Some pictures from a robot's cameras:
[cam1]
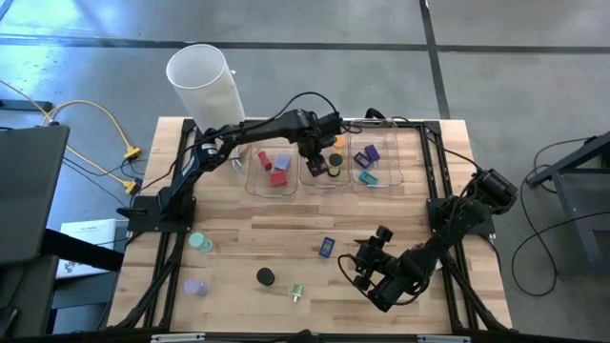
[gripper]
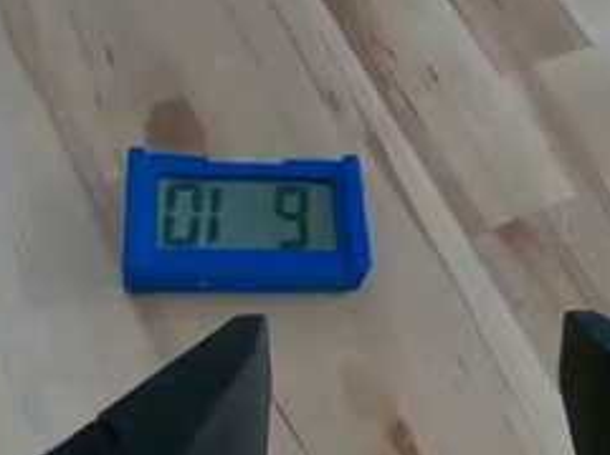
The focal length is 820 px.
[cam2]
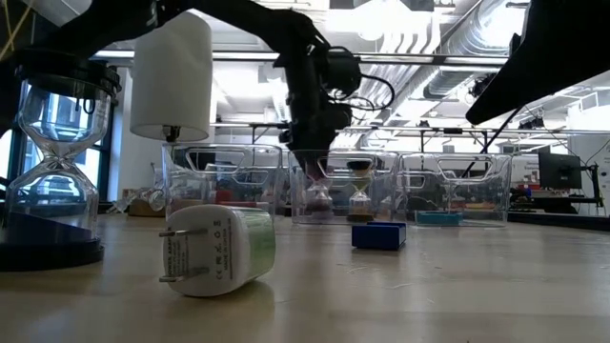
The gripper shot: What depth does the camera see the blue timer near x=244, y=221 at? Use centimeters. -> 21.3 centimetres
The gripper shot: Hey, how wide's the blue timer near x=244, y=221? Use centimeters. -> 3.5 centimetres
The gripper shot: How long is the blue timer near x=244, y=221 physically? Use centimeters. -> 6.2 centimetres
